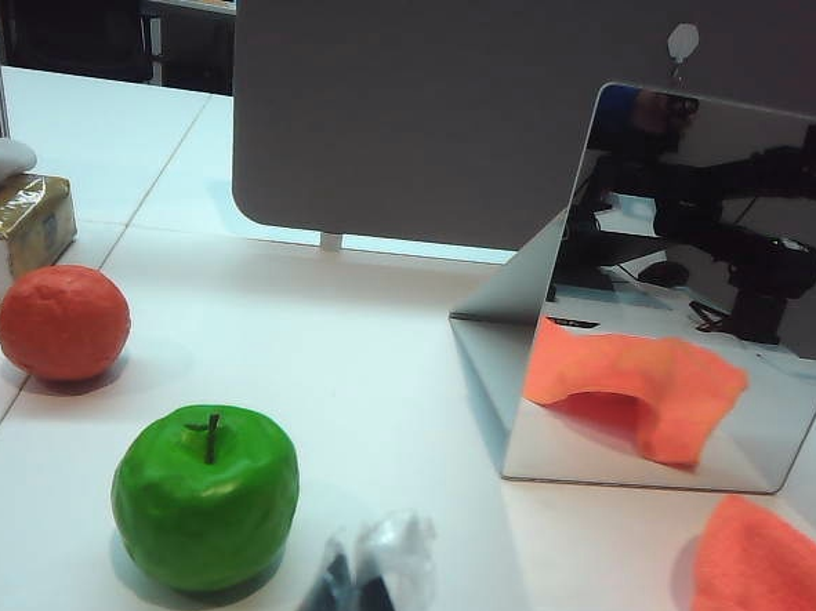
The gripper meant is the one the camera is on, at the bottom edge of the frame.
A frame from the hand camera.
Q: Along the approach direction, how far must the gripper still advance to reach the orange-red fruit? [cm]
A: 25.7
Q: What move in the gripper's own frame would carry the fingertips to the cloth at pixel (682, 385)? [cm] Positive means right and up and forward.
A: [16.5, -12.7, 24.5]
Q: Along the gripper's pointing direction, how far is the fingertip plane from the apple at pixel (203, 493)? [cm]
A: 12.6
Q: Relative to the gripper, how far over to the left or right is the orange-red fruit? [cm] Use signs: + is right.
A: -19.7
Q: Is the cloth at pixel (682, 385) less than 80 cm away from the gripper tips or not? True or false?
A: true
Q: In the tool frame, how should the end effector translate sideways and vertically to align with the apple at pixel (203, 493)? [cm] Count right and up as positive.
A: [-7.7, -10.1]
